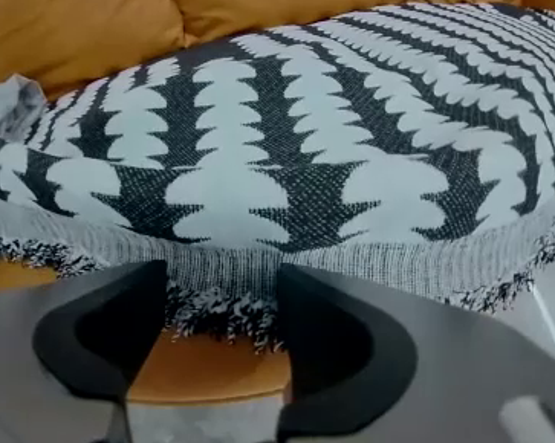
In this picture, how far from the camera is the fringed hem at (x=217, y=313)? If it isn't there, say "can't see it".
around 4.2 inches

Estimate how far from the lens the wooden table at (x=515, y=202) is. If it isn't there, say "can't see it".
can't see it

